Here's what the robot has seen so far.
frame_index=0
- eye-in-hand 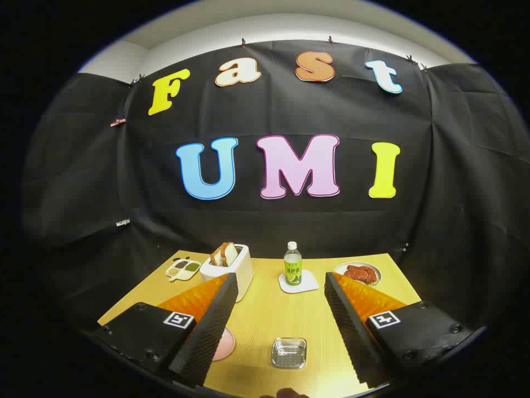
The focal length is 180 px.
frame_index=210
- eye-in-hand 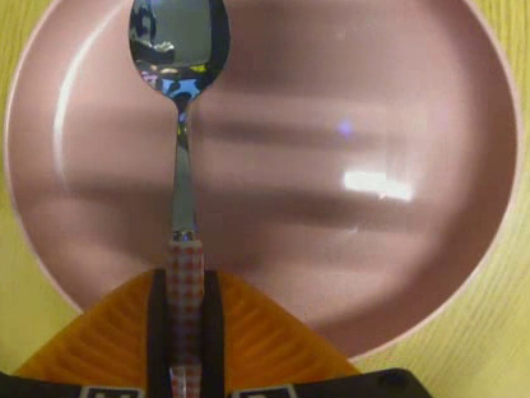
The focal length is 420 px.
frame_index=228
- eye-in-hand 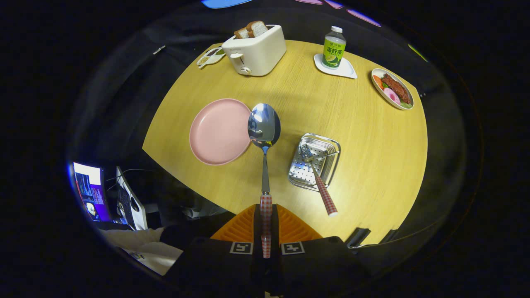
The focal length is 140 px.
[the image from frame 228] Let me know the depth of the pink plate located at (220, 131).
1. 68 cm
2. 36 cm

2. 36 cm

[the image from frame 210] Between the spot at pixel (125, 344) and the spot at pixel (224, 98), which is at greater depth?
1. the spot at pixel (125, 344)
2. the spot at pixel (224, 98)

2. the spot at pixel (224, 98)

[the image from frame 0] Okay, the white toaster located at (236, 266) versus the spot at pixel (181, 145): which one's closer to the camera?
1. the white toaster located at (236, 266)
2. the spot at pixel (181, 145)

1. the white toaster located at (236, 266)

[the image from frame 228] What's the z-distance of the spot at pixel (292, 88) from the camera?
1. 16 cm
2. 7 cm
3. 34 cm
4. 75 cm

3. 34 cm

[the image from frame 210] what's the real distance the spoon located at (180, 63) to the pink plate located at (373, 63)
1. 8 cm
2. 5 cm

1. 8 cm

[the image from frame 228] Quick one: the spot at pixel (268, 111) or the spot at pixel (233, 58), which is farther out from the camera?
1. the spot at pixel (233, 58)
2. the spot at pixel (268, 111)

1. the spot at pixel (233, 58)

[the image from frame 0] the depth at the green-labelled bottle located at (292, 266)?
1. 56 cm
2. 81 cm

1. 56 cm

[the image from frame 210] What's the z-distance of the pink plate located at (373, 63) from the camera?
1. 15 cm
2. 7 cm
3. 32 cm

1. 15 cm

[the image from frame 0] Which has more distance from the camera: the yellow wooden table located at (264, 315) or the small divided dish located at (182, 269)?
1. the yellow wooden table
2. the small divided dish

2. the small divided dish

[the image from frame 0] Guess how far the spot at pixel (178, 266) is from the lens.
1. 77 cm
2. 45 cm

1. 77 cm

